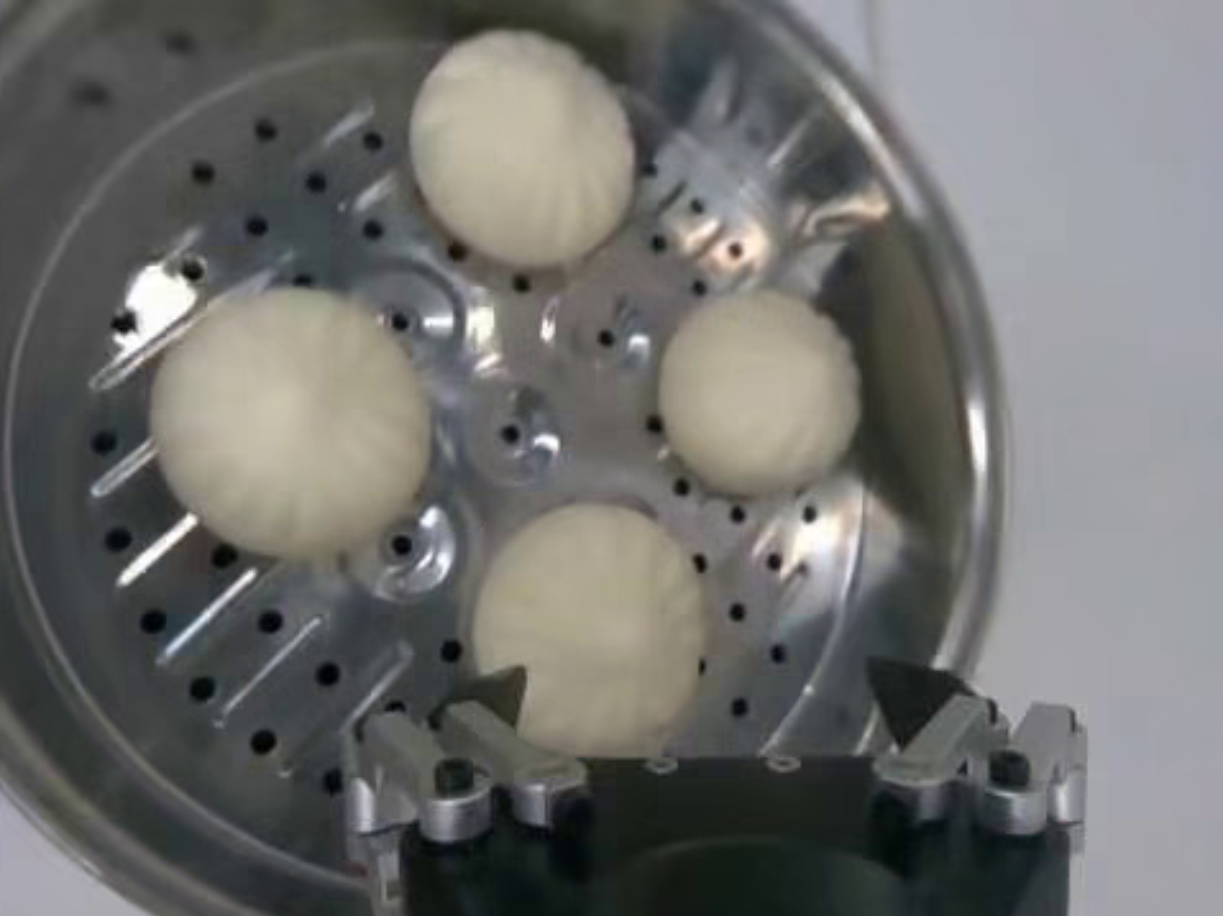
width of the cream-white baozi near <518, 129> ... 7.6 centimetres.
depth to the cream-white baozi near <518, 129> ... 26.4 centimetres.
